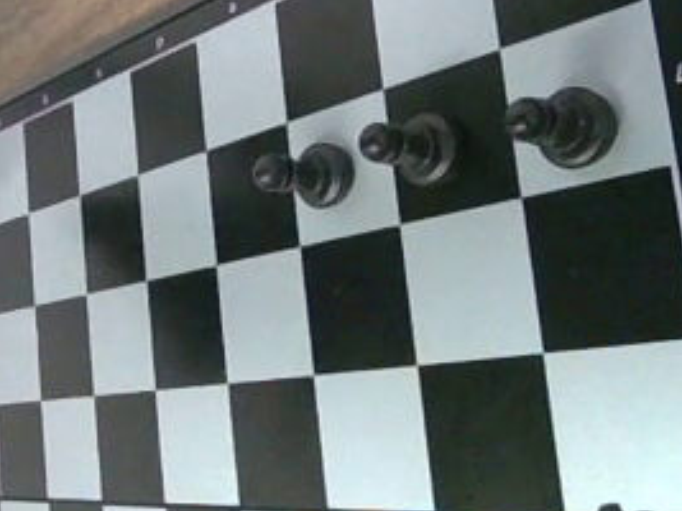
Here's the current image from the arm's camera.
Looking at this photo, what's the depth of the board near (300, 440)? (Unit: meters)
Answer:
about 0.245 meters
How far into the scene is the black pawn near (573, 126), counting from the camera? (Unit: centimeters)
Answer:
about 18.6 centimeters
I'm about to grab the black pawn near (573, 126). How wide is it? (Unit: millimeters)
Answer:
about 14 millimeters
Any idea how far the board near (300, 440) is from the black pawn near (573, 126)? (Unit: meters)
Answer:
about 0.105 meters
